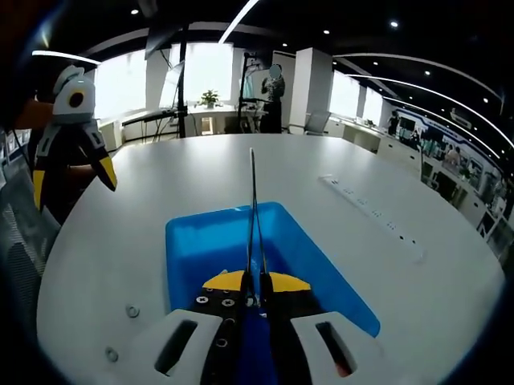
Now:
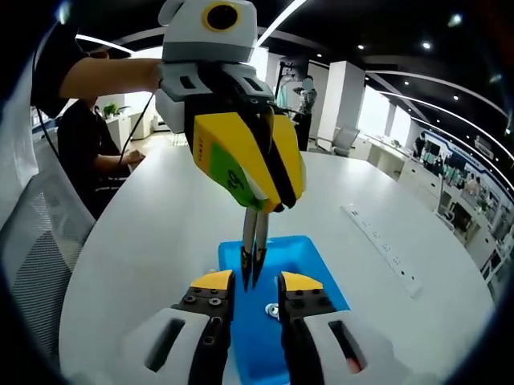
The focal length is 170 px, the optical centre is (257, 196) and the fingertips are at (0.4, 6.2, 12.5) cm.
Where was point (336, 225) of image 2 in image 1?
[315, 194]
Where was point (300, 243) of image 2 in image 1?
[272, 211]
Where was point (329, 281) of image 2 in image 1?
[313, 250]
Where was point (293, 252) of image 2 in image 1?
[265, 221]
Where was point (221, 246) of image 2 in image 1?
[171, 222]
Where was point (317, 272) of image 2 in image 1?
[296, 241]
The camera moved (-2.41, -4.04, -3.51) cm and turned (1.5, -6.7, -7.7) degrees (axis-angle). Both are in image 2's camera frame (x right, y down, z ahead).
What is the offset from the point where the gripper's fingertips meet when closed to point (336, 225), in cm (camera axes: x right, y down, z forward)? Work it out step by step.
In image 1: (315, 194)
Lens distortion: too large to triangulate
Estimated depth ≈ 33.4 cm
Right of the camera ≈ 17.0 cm
Down from the camera ≈ 6.3 cm
From the fingertips = (right, down, depth) - fingertips = (17.0, 6.3, 33.4) - (0.4, 6.2, 12.5) = (16.6, 0.1, 20.9) cm
Is that point where the fingertips would close? no
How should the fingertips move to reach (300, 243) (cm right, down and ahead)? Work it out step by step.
In image 1: (272, 211)
Lens distortion: too large to triangulate
Estimated depth ≈ 22.2 cm
Right of the camera ≈ 5.9 cm
Down from the camera ≈ 6.5 cm
From the fingertips = (right, down, depth) - fingertips = (5.9, 6.5, 22.2) - (0.4, 6.2, 12.5) = (5.5, 0.3, 9.7) cm
Is that point where the fingertips would close? no
